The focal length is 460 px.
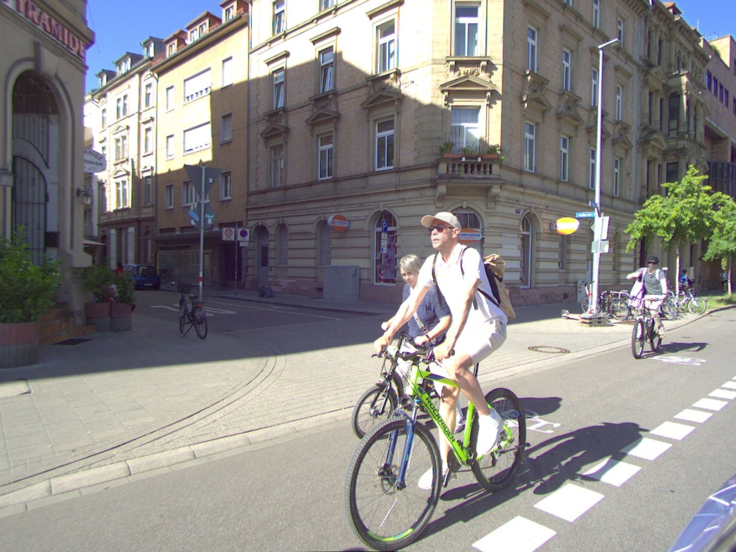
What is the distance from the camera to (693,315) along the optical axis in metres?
16.6

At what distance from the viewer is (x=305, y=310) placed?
16.4m

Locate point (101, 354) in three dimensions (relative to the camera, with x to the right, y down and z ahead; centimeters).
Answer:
(-437, 124, 739)

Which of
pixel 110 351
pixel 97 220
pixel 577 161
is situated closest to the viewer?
pixel 110 351

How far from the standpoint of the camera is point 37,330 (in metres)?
6.97

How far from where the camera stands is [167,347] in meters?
8.28

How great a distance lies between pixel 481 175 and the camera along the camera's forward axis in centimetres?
1649

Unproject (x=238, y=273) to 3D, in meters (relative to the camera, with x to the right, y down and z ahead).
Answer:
(-7.53, -0.17, 26.37)

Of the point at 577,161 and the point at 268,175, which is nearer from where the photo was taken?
the point at 577,161

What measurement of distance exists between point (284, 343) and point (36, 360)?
4.14 metres

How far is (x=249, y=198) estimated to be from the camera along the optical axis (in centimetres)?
2473

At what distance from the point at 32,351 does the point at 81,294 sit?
3466 millimetres

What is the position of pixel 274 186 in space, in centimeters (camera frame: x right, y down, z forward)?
(-481, -439, 2317)

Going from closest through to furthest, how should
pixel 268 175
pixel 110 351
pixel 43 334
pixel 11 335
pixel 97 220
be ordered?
1. pixel 11 335
2. pixel 110 351
3. pixel 43 334
4. pixel 268 175
5. pixel 97 220

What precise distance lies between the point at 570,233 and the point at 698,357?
13833 millimetres

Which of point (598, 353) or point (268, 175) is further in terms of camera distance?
point (268, 175)

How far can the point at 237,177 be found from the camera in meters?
25.4

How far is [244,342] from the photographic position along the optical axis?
930 cm

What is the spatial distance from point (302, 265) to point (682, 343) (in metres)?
15.6

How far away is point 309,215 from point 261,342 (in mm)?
12884

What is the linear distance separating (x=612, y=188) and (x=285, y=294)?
17398 millimetres

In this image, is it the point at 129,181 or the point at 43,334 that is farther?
the point at 129,181

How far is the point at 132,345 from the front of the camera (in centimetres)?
827
